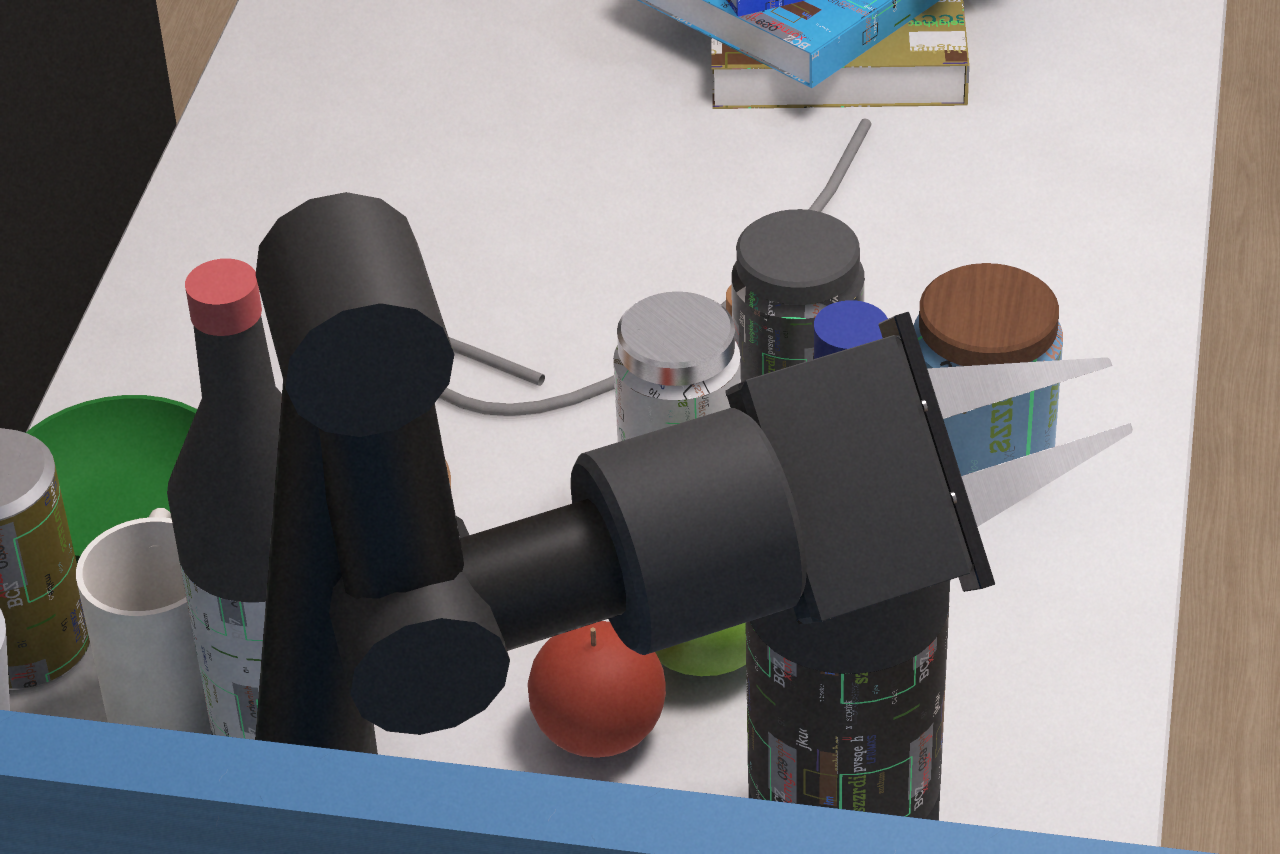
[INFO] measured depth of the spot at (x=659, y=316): 1.49 metres
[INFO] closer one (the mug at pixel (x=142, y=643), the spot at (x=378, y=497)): the spot at (x=378, y=497)
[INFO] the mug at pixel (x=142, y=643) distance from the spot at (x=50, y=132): 0.95 metres
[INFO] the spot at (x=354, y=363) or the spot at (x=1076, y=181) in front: the spot at (x=354, y=363)
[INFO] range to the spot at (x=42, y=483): 1.46 metres
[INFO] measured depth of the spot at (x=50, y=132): 2.30 metres
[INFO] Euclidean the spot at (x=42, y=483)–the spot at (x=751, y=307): 0.36 metres
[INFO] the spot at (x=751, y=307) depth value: 1.54 metres
